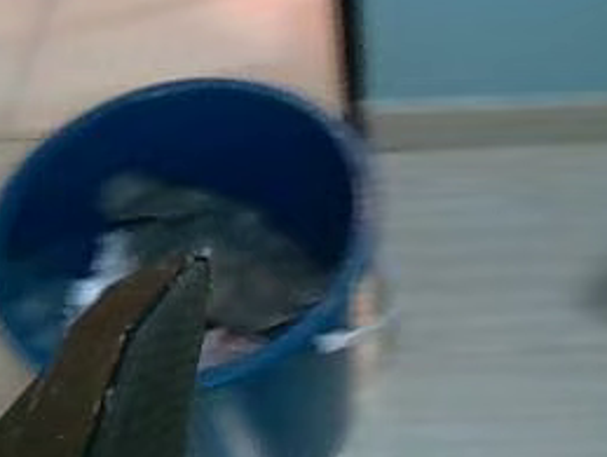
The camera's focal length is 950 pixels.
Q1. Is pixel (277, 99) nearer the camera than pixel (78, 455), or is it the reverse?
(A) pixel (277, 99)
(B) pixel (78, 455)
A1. B

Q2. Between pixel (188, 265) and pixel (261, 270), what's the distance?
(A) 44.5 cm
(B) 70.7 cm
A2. B

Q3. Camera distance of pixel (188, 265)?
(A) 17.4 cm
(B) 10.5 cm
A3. B

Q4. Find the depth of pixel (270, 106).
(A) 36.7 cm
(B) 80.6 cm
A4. B

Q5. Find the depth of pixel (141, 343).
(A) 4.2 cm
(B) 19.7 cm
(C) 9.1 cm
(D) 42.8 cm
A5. C

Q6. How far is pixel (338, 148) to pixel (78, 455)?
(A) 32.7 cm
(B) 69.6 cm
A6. B

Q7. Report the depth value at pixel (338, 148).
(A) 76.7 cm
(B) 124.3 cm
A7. A

